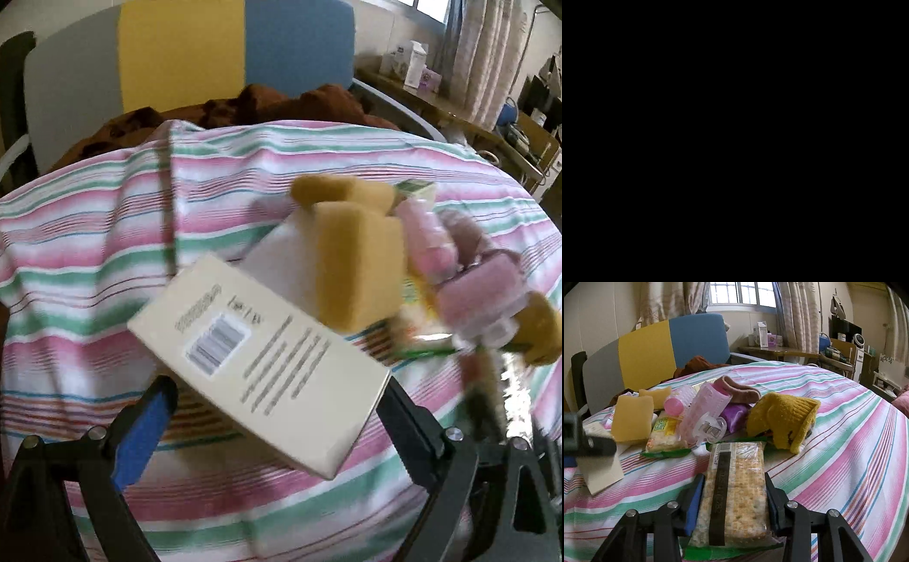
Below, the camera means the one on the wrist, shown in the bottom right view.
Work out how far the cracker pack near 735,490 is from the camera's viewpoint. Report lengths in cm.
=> 8.9 cm.
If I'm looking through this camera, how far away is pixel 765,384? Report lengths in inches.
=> 13.3 in.
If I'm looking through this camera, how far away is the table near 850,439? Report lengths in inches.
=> 6.0 in.
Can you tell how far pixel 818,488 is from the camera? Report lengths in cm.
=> 10.3 cm.
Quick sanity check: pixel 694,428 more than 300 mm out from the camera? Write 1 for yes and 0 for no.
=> 0
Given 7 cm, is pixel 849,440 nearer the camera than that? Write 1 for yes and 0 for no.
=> 0
